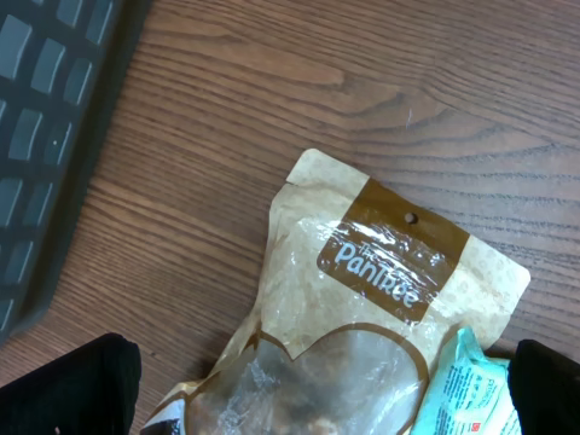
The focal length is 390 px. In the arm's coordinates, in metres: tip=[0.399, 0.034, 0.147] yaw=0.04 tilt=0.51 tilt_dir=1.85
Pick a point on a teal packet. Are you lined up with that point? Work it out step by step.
Teal packet: pixel (468, 406)
Going straight down, the gripper lands at: (348, 287)
Offset right in the picture ≈ 0.064 m
Offset up in the picture ≈ -0.060 m
Picture right, in the arm's axes = (cos(yaw), sin(yaw)) = (cos(0.04), sin(0.04)) = (0.999, 0.040)
Picture up, in the arm's axes = (-sin(yaw), cos(yaw)) = (-0.040, 0.999)
Move = offset right * picture right + offset up * picture up = 0.064 * (0.999, 0.040) + (-0.060) * (-0.040, 0.999) = (0.066, -0.057) m
Goal = tip + move = (0.399, 0.034) + (0.066, -0.057) = (0.465, -0.023) m
Length of the move = sqrt(0.066^2 + (-0.057)^2) = 0.087 m
Lined up (within 0.02 m)? 0.087 >= 0.02, so no
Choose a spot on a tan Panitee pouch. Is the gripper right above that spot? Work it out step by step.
Tan Panitee pouch: pixel (382, 278)
Going straight down, the gripper lands at: (348, 287)
Offset right in the picture ≈ 0.019 m
Offset up in the picture ≈ 0.006 m
Picture right, in the arm's axes = (cos(yaw), sin(yaw)) = (cos(0.04), sin(0.04)) = (0.999, 0.040)
Picture up, in the arm's axes = (-sin(yaw), cos(yaw)) = (-0.040, 0.999)
Move = offset right * picture right + offset up * picture up = 0.019 * (0.999, 0.040) + 0.006 * (-0.040, 0.999) = (0.019, 0.007) m
Goal = tip + move = (0.399, 0.034) + (0.019, 0.007) = (0.418, 0.041) m
Length of the move = sqrt(0.019^2 + 0.007^2) = 0.02025 m
Lined up (within 0.02 m)? 0.02025 >= 0.02, so no
